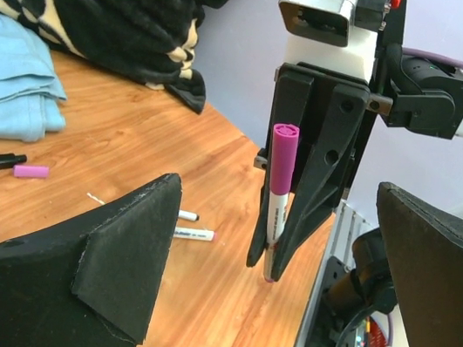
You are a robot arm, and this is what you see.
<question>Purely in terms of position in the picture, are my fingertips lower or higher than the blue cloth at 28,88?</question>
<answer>lower</answer>
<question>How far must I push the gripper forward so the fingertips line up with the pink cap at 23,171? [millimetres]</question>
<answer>119 millimetres</answer>
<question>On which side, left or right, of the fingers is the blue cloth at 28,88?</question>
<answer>left</answer>
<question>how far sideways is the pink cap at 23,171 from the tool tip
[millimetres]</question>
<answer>left by 273 millimetres</answer>
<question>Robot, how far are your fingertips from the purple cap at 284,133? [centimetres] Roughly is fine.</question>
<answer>3 centimetres</answer>
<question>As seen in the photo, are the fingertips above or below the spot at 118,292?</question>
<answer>above</answer>
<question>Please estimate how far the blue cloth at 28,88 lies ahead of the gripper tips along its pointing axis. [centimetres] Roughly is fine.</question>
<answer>22 centimetres</answer>
